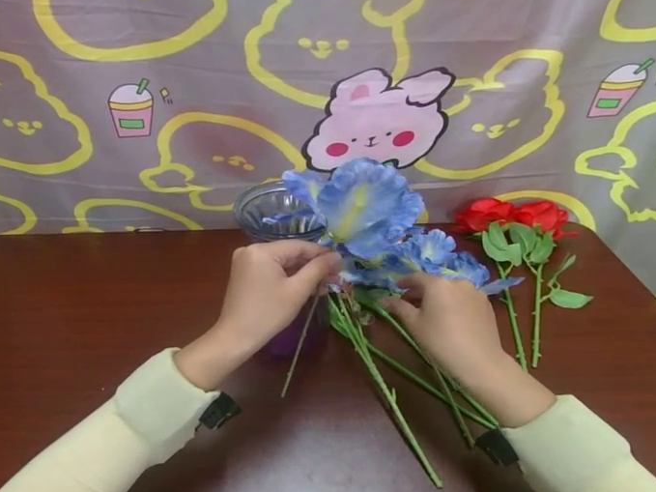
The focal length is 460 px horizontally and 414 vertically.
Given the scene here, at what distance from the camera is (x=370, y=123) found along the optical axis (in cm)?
60.9

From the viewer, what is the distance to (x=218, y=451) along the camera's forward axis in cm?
44.6

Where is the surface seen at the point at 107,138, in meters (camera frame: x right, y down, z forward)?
(-0.289, -0.156, 0.564)

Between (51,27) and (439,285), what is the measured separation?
494mm

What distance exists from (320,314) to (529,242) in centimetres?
33.4

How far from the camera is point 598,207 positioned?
2.517 feet

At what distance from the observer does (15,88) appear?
1.684ft

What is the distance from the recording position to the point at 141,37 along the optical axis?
488mm

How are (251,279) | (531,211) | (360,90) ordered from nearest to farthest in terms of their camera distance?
(251,279)
(360,90)
(531,211)

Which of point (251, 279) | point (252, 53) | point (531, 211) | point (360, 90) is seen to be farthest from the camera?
point (531, 211)

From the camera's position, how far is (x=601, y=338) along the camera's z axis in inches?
23.38

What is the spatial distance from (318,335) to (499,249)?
298 millimetres

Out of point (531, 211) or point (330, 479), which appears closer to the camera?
point (330, 479)

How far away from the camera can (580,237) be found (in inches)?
30.08

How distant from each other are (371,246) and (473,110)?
259mm

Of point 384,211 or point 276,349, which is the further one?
point 276,349

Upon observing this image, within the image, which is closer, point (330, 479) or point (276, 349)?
point (330, 479)

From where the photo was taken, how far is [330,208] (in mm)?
363

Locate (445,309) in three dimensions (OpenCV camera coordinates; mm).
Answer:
(100, 62, 416)

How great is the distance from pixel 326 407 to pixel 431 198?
40.0 cm

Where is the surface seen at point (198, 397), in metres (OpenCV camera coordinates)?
(-0.095, 0.124, 0.324)

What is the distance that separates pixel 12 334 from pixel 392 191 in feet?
1.70

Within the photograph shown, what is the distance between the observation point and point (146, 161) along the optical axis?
0.60m
